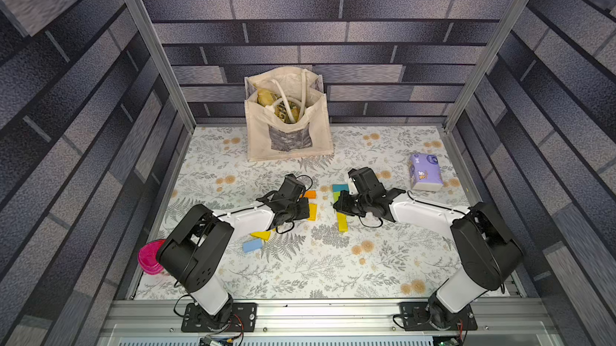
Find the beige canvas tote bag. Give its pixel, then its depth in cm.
(286, 108), 97.5 cm
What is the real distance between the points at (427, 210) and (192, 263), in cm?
46.8
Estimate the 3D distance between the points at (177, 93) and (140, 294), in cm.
72.3
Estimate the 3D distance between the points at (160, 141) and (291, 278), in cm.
69.6
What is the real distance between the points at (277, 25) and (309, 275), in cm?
82.6
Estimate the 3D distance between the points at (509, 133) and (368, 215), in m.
0.54
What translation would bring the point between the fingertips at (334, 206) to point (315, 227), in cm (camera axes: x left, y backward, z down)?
6.4, -1.0, 7.4
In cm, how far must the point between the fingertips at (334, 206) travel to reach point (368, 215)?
14.0
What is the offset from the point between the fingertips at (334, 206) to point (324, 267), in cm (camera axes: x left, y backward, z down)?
3.9, 7.3, 17.5
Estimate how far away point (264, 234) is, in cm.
90.8
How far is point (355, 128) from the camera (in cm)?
123.9
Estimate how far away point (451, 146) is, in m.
1.21
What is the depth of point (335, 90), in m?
1.14
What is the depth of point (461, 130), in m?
1.20
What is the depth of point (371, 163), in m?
1.10
